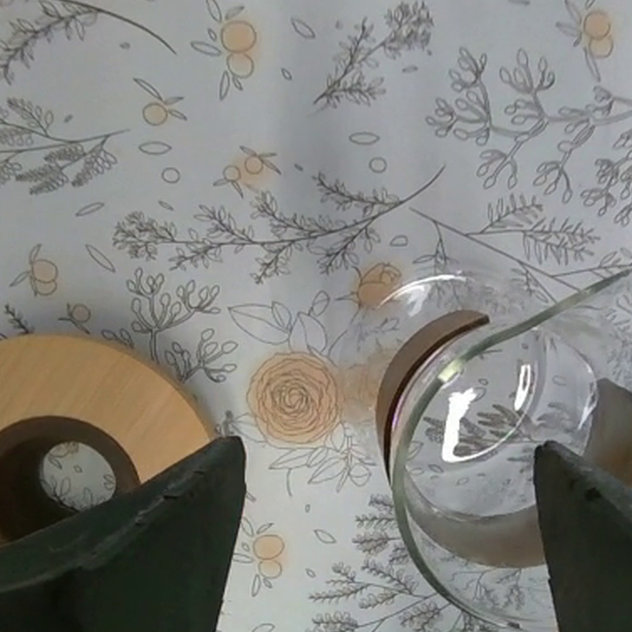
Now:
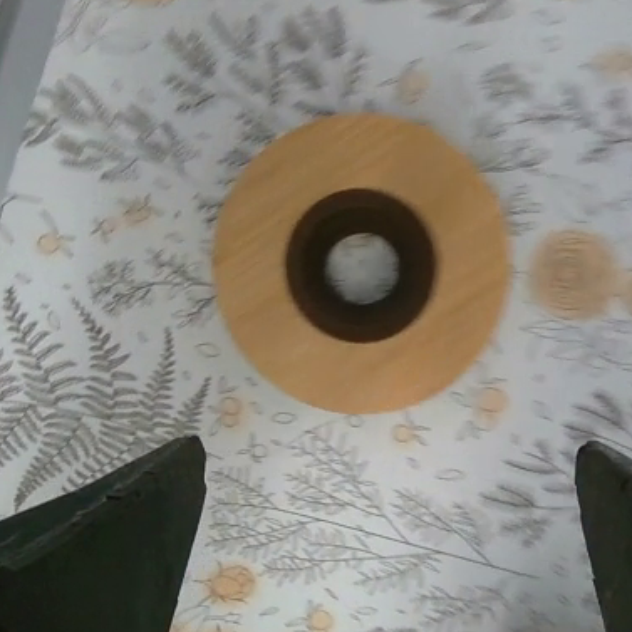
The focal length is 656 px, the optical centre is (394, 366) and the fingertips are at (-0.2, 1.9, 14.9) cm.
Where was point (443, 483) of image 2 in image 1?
out of view
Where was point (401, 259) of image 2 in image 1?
[106, 459]
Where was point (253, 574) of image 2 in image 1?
out of view
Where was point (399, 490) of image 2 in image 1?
out of view
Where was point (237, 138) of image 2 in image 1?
out of view
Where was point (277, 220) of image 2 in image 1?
out of view
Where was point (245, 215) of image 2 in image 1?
out of view
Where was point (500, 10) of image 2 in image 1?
[102, 160]
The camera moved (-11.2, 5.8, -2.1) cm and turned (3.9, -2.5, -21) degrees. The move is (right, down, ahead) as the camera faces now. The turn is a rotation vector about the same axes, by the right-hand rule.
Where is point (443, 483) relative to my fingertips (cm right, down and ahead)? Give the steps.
In image 1: out of view, so can't triangulate
Estimated depth ≈ 30.0 cm
Right of the camera = (x - centre x) × depth / focal length = (443 - 394) × 30.0 / 656 = 2.2 cm
Down from the camera = (y - centre y) × depth / focal length = (483 - 366) × 30.0 / 656 = 5.4 cm
Offset = (right, down, depth) - fingertips = (2.2, 5.4, 30.0) - (-0.2, 1.9, 14.9) = (2.4, 3.5, 15.1) cm
Between the fingers? no
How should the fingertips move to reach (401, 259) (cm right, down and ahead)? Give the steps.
In image 1: (106, 459)
Lens distortion: small
With the camera's turn undone = (106, 459) rotated by (-3.9, 2.5, 21) degrees = (115, 398)
Shift in x = 115 - 401 = -286 px
Pixels from centre = 115 - 394 = -279 px
Depth = (focal length × move right - pixels from centre × move ahead) / shift = (656 × (-11.2) - (-279) × (-2.1)) / (-286) = (-7347.2 - 585.9) / (-286) = -7933.1 / (-286) = 27.7 cm
Right of the camera = (x - centre x) × depth / focal length = (401 - 394) × 27.7 / 656 = 0.3 cm
Down from the camera = (y - centre y) × depth / focal length = (259 - 366) × 27.7 / 656 = -4.5 cm
Offset = (right, down, depth) - fingertips = (0.3, -4.5, 27.7) - (-0.2, 1.9, 14.9) = (0.5, -6.4, 12.8) cm
Between the fingers? no
